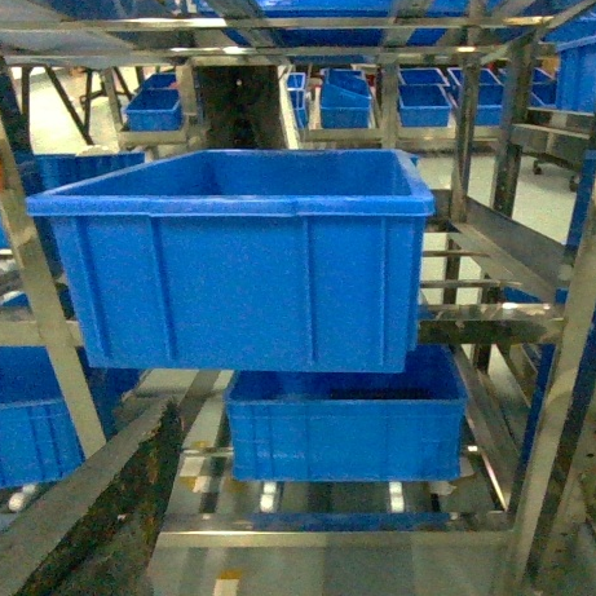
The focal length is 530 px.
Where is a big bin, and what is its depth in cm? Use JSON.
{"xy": [235, 260], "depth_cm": 45.8}
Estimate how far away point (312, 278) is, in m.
0.461
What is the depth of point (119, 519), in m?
0.077
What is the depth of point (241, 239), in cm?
44.9
